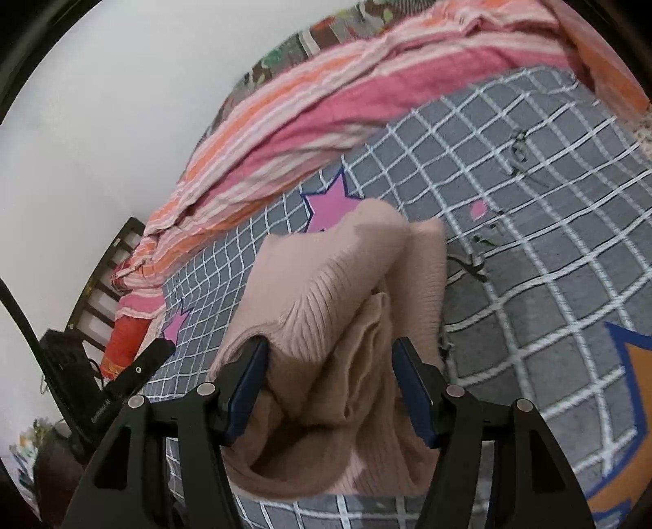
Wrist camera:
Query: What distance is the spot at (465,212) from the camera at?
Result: 20.2cm.
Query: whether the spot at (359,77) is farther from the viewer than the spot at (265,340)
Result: Yes.
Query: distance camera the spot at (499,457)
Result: 5.0cm.
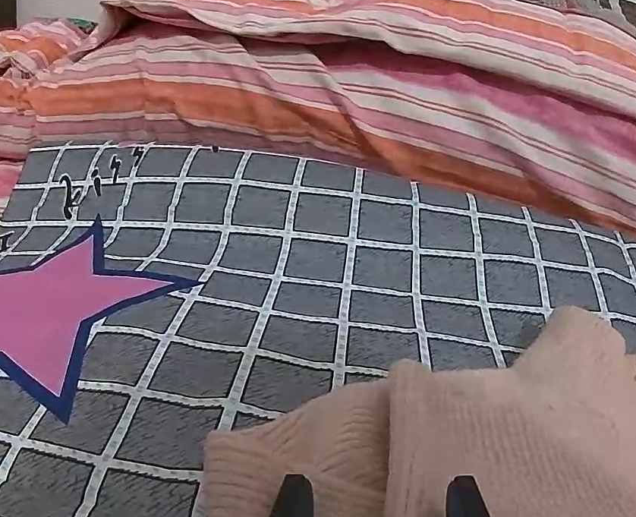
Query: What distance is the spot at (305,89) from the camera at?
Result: 36.9cm.
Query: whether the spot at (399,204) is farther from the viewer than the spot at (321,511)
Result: Yes.
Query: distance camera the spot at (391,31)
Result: 33.9cm.
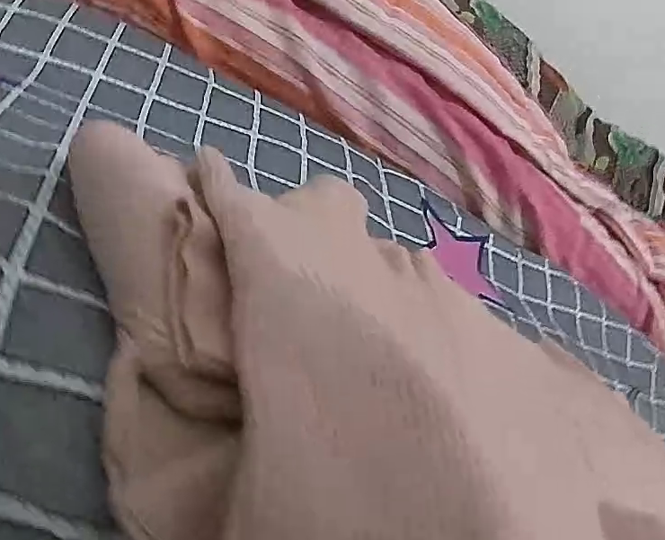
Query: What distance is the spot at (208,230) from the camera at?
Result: 16.9cm.
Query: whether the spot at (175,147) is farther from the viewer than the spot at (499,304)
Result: No.
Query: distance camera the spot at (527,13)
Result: 70.5cm.
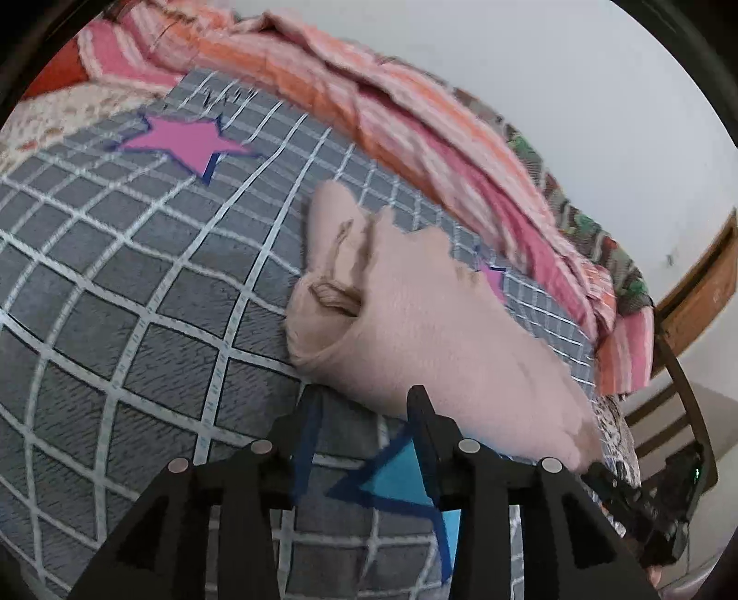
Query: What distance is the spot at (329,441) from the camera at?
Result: 12.6cm.
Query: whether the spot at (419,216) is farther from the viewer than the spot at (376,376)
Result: Yes.
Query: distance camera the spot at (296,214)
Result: 23.0cm.
